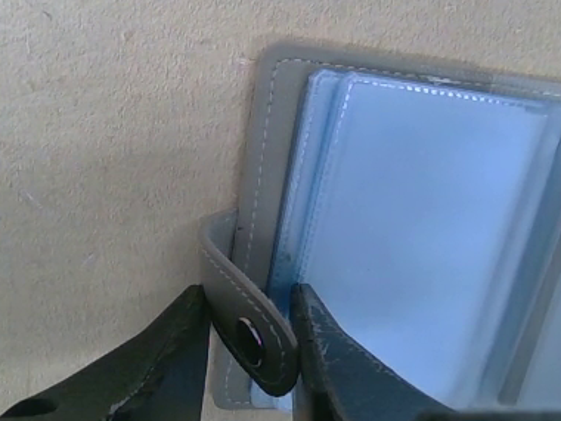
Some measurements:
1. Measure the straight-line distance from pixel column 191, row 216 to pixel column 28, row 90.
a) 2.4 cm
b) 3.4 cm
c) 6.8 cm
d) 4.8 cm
d)
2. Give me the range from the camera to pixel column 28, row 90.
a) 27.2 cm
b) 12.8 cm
b)
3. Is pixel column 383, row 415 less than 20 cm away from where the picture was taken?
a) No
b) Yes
b)
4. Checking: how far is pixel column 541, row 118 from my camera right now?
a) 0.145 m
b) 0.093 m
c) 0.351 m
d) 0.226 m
a)
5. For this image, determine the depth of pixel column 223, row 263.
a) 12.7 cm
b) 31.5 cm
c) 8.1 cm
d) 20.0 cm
a)
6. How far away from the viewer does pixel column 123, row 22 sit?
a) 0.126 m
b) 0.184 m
a)
